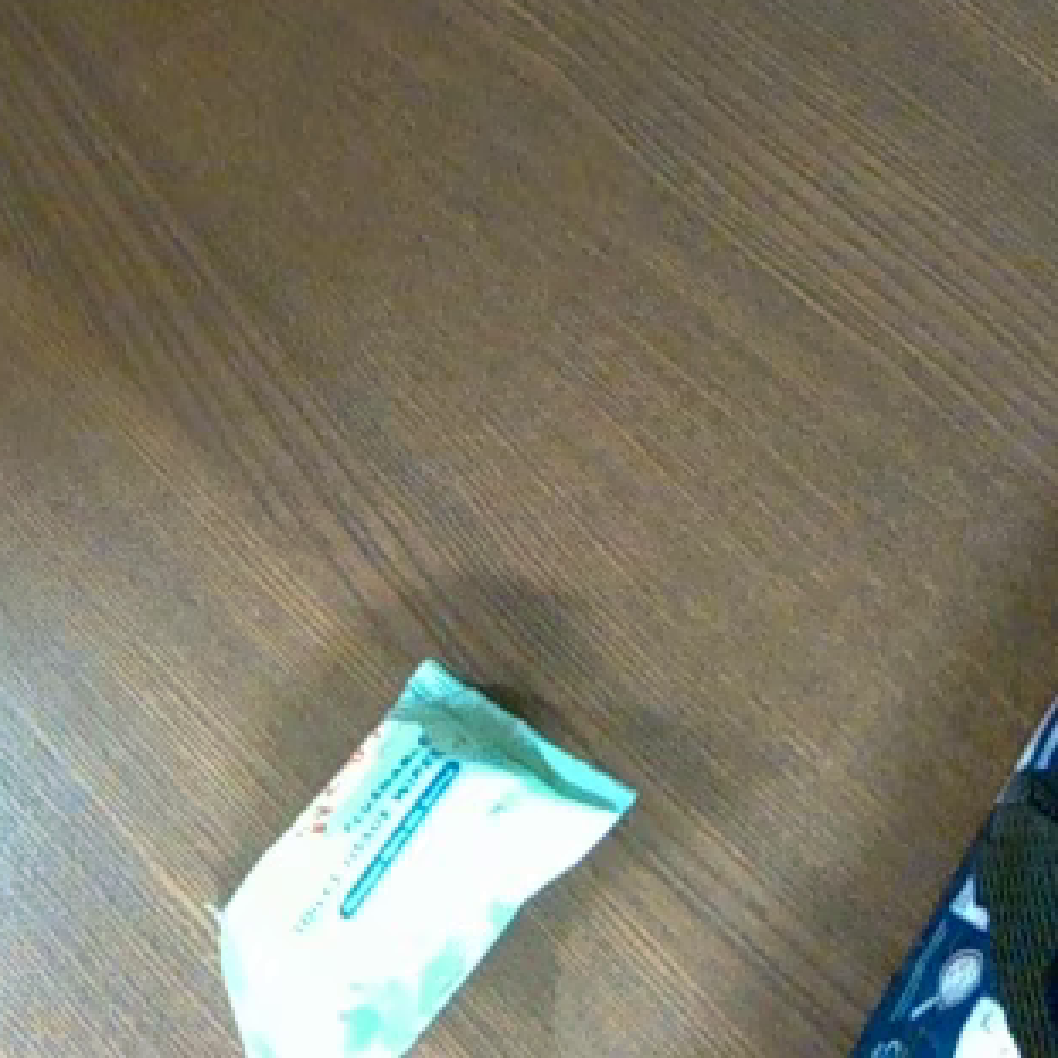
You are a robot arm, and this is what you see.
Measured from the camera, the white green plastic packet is 28.8 cm away.
